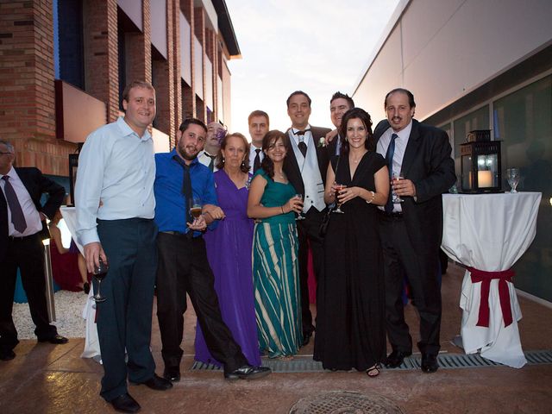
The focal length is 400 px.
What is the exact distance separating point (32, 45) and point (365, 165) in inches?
214

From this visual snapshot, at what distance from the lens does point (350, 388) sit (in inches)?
115

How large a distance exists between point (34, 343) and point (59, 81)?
4.27m

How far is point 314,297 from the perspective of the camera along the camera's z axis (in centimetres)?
563

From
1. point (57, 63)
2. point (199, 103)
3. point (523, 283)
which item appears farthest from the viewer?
point (199, 103)

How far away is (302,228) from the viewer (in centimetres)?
381

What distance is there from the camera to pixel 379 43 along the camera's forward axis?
43.7 feet

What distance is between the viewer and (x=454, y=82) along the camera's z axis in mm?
6930

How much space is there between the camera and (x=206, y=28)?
20.6 metres

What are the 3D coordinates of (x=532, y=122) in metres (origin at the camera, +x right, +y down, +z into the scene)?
(3.30, -1.08, 5.18)

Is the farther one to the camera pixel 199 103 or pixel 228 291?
pixel 199 103

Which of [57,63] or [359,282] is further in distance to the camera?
[57,63]

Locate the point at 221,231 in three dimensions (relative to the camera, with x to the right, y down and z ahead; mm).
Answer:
(-458, 206, 3365)

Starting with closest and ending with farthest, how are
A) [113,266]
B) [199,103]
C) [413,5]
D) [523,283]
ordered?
[113,266] < [523,283] < [413,5] < [199,103]

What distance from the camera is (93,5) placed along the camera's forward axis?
324 inches

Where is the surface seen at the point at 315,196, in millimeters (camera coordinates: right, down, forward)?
(364, -100, 3729)

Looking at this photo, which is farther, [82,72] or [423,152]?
[82,72]

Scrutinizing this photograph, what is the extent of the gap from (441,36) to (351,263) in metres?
6.27

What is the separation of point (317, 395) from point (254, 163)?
2.16 meters

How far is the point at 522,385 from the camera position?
2.90 meters

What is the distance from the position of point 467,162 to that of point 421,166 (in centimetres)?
166

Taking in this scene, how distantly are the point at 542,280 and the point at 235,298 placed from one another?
13.7 ft

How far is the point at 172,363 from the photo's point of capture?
3156mm
